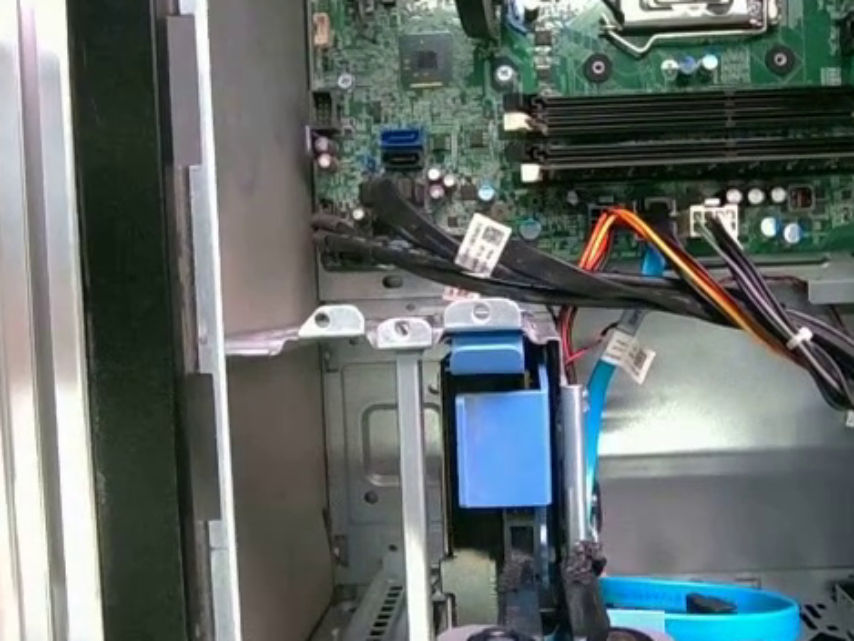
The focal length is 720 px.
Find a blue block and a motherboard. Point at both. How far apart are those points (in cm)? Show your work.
Blue block: pixel (501, 427), depth ~ 16.3 cm
Motherboard: pixel (550, 44), depth ~ 29.7 cm
Gap across the image ~ 13.7 cm
Depth gap = 29.7 - 16.3 = 13.4 cm
Straight-line distance = sqrt(gap across the image**2 + depth gap**2) = sqrt(13.7**2 + 13.4**2) = 19.2 cm
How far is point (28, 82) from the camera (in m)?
0.32
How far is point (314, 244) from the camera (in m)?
0.30
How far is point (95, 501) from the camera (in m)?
0.15
